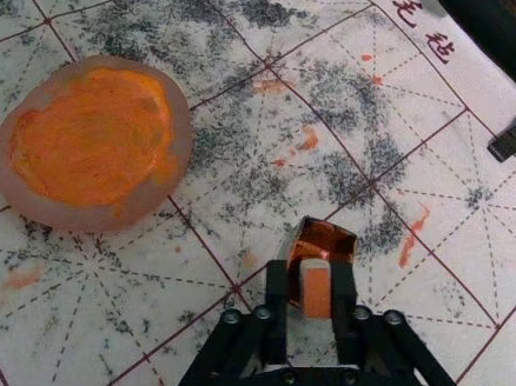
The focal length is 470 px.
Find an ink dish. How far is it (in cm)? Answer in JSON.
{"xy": [67, 217], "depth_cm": 21.7}
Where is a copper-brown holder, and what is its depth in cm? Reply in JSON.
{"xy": [325, 233], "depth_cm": 20.6}
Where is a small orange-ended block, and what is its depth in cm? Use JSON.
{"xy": [316, 292], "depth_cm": 14.8}
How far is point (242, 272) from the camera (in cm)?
23.2
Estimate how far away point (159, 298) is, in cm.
21.9
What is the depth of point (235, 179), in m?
0.26
